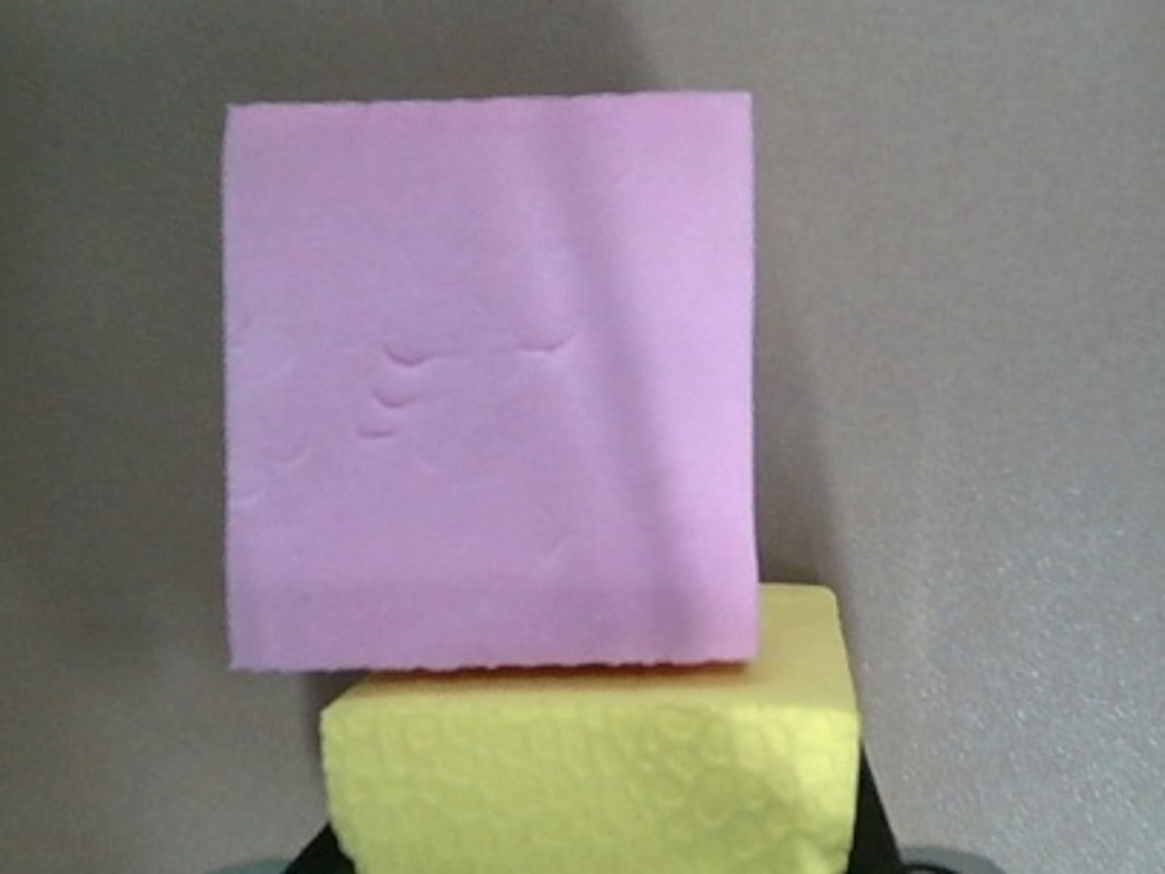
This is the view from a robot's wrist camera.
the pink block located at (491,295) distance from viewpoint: 12.6 centimeters
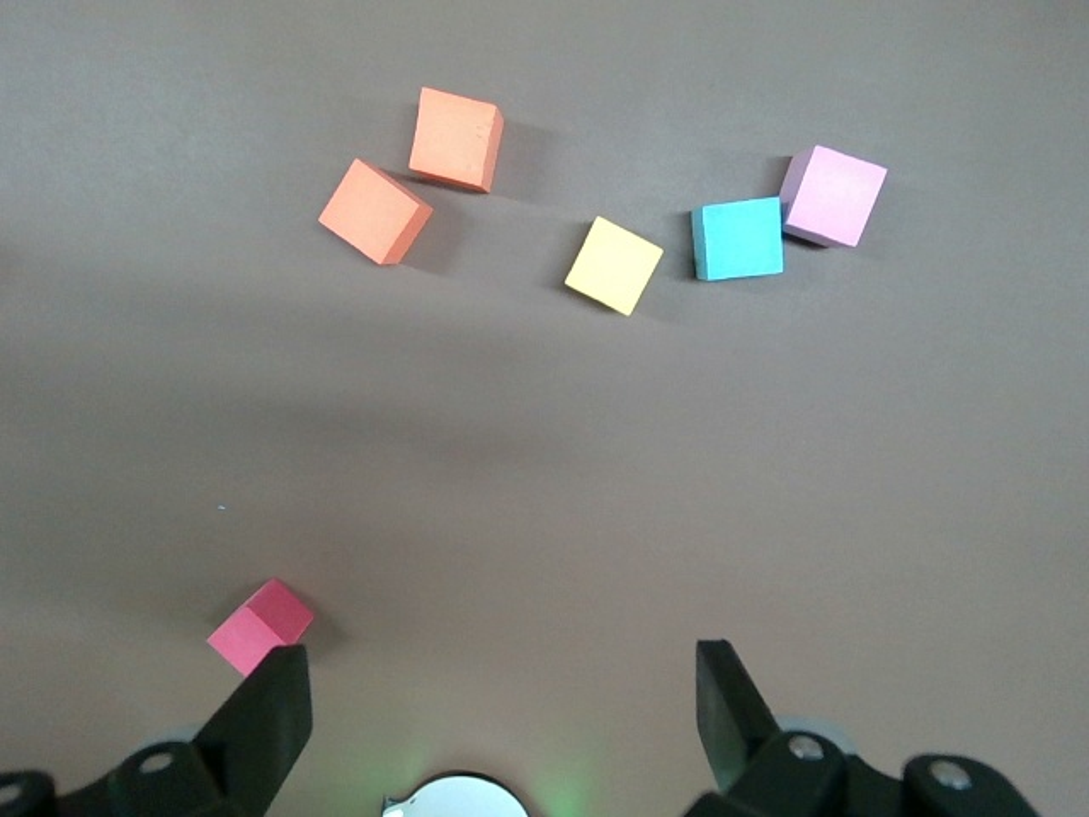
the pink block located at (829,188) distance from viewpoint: 51.0 centimeters
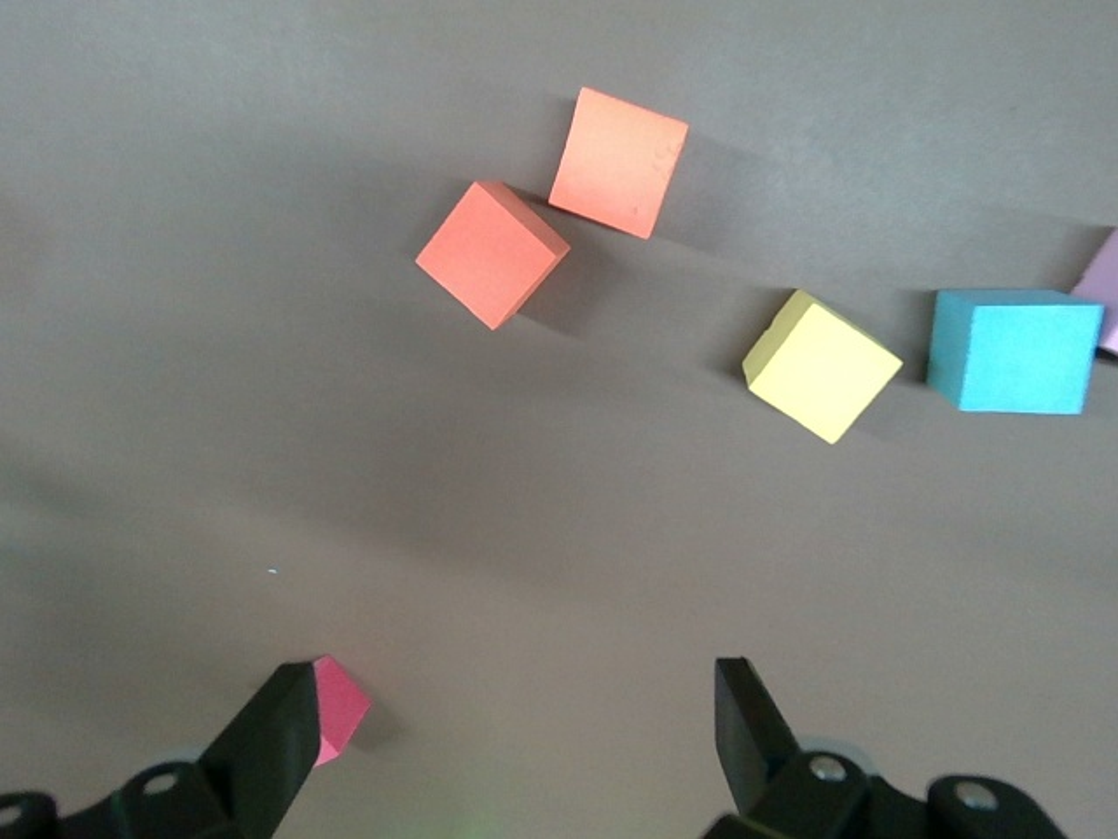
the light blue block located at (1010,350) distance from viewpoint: 36.0 centimeters
